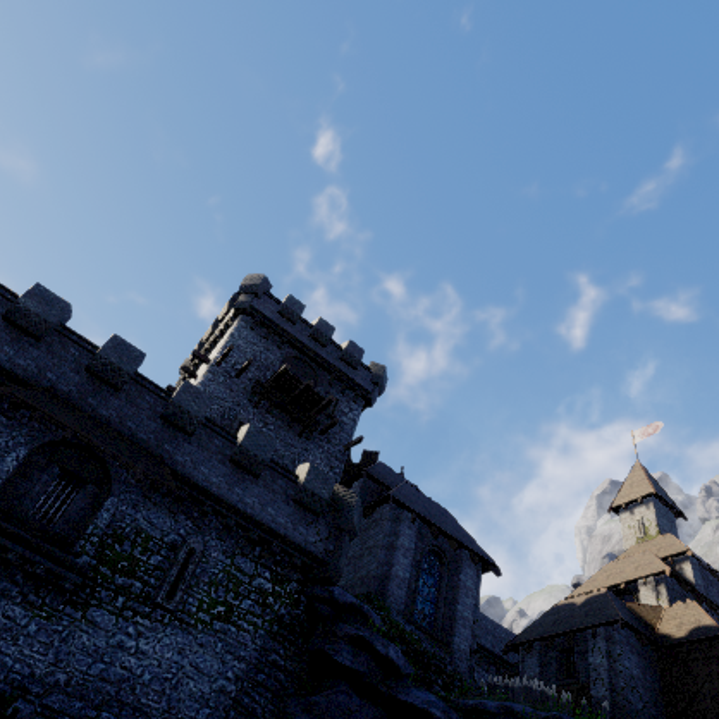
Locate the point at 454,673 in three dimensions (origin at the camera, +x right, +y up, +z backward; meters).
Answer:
(3.89, -12.97, -21.50)

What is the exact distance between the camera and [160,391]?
2063cm

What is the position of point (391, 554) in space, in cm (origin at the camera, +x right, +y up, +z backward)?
(135, -863, -2332)

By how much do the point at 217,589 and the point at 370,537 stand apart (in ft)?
28.0

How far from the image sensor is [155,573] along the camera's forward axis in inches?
671

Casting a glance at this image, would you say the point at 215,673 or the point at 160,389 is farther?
the point at 160,389

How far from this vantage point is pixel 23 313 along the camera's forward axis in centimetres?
1848

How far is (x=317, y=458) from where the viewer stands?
103 ft

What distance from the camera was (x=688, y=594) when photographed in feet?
106

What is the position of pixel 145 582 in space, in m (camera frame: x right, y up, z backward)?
(-6.86, -7.16, -16.70)

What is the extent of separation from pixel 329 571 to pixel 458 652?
23.2 feet

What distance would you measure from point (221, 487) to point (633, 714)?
2025cm

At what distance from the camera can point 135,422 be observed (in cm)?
1918

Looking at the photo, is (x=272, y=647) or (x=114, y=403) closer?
(x=272, y=647)

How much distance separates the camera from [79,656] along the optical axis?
14.5 metres

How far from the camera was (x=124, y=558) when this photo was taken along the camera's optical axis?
1675 centimetres

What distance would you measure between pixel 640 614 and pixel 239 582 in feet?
73.3

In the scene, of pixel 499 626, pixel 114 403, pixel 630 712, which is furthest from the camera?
pixel 499 626

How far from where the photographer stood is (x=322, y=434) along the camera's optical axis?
106 ft

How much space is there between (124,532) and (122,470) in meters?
2.19

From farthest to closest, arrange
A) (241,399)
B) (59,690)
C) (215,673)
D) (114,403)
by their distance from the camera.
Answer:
(241,399) > (114,403) > (215,673) > (59,690)

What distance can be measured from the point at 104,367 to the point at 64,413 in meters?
2.44

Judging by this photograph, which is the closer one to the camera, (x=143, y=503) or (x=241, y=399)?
(x=143, y=503)
